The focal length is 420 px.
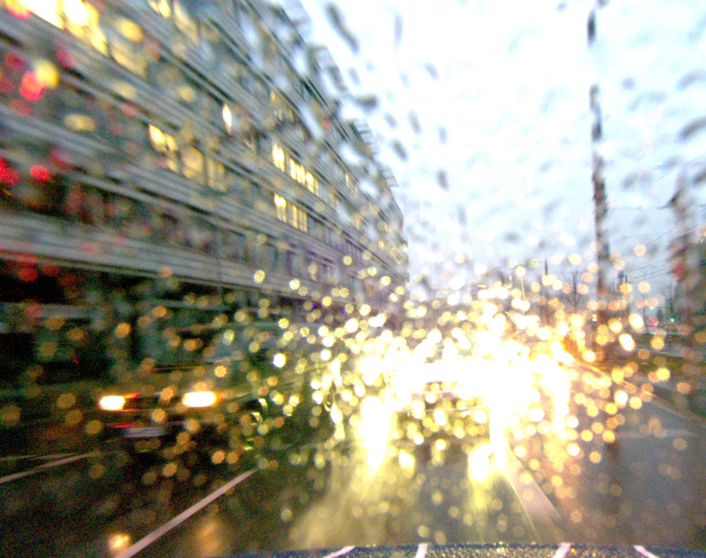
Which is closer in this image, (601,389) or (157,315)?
(601,389)

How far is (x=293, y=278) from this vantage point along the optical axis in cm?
2848

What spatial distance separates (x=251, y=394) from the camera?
609 centimetres

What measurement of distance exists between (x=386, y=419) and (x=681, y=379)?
9.12 meters

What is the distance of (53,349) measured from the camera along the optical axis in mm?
17234

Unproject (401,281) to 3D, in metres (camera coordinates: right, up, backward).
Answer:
(7.87, -0.48, -66.04)

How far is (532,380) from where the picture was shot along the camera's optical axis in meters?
15.0

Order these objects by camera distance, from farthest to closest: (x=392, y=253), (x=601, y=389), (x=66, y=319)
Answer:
1. (x=392, y=253)
2. (x=66, y=319)
3. (x=601, y=389)

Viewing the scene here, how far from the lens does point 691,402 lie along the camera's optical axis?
711 cm

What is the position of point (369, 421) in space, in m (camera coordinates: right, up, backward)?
(0.35, -2.80, -8.09)

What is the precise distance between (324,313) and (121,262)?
1937 centimetres

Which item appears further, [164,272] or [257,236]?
[257,236]

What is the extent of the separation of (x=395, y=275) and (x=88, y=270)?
1884 inches

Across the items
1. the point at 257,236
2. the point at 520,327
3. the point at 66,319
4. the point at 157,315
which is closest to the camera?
the point at 66,319

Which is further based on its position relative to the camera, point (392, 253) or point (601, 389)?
point (392, 253)

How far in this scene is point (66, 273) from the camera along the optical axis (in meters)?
16.4

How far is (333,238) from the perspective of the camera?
36.2 metres

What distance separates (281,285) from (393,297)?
34416mm

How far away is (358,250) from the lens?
4320cm

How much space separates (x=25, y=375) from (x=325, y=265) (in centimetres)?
2018

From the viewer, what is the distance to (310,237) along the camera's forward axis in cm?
3157

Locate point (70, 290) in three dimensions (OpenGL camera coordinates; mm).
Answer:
(-10379, -591, -17981)

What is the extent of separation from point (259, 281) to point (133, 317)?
714 centimetres
